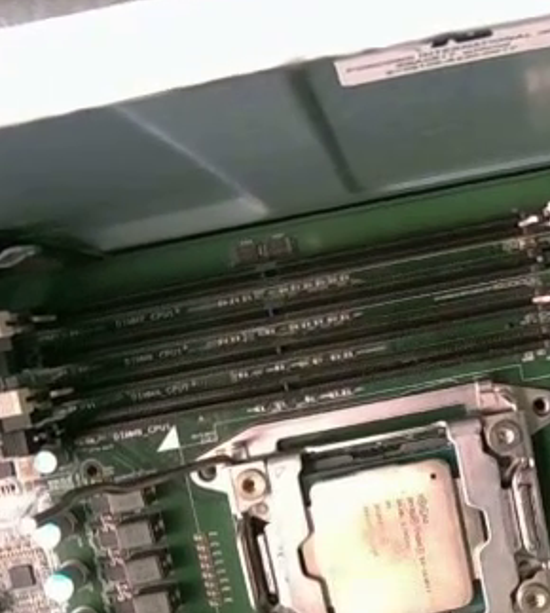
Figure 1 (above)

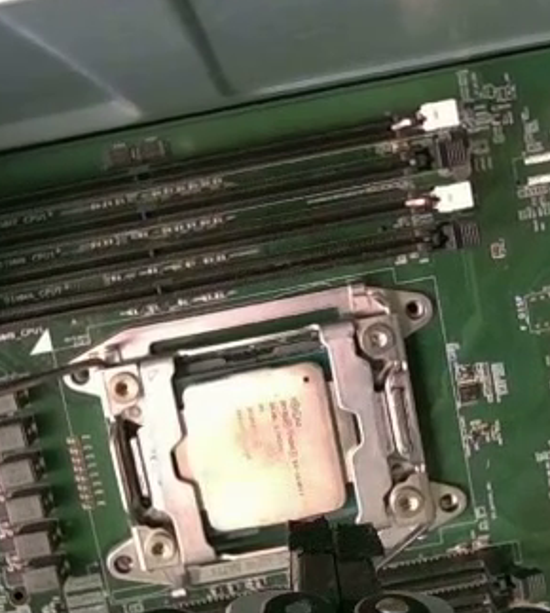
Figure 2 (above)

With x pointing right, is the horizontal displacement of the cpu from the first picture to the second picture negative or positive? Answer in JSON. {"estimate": "negative"}
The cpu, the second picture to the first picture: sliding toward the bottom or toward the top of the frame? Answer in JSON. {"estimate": "toward the bottom"}
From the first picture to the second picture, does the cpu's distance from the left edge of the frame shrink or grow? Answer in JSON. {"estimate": "shrink"}
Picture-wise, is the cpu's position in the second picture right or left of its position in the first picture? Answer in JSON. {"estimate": "left"}
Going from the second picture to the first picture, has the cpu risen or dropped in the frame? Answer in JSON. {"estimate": "dropped"}
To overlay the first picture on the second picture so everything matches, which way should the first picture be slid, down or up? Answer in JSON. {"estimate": "up"}
